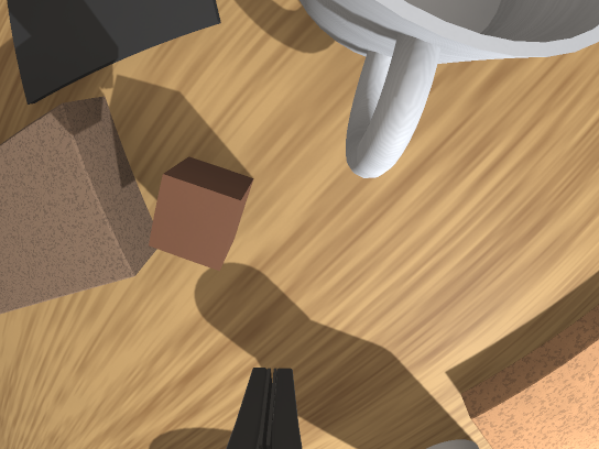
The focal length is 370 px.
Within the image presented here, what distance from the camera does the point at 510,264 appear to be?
6.33 inches

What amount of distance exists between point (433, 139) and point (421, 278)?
6.5 cm

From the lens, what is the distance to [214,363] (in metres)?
0.189

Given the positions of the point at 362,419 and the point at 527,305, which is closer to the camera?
the point at 527,305

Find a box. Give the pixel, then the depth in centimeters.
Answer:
(52,209), 12.2 centimeters

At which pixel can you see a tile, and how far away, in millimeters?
(99, 4), 117 millimeters

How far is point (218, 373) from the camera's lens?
0.192 meters

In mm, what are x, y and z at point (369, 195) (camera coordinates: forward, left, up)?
(151, -29, 12)

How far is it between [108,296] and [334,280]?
0.389 ft

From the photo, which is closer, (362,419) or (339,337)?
(339,337)

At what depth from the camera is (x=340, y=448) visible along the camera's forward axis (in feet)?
0.712

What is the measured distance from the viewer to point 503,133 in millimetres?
138

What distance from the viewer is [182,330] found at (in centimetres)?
18.1

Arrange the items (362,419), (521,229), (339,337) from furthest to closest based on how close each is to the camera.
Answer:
(362,419) > (339,337) > (521,229)

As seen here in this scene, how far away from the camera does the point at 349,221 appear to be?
156mm

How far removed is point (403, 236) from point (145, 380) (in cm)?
17.1

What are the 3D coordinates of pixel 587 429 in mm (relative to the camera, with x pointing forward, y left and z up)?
(188, -218, -155)

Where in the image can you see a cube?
(199, 211)

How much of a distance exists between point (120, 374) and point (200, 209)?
0.476ft

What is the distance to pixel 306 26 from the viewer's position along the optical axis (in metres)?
0.127
